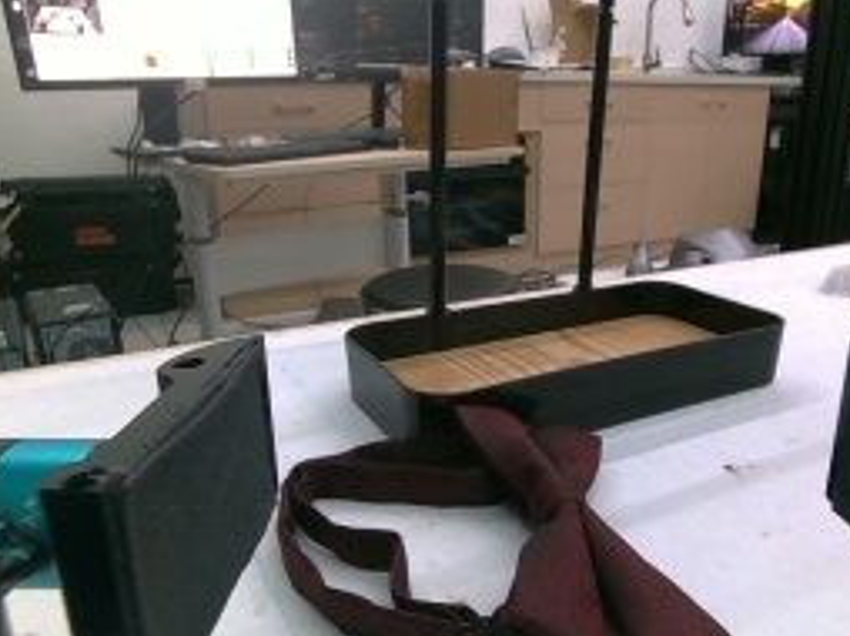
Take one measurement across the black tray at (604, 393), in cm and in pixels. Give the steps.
Actual span ≈ 20.3 cm
Edge pixels: (352, 393), (782, 331)
Apparent span = √((782 − 352)² + (393 − 331)²) = 434 px
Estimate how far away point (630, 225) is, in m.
3.21
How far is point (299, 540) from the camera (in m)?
0.23
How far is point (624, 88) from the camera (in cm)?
297.7
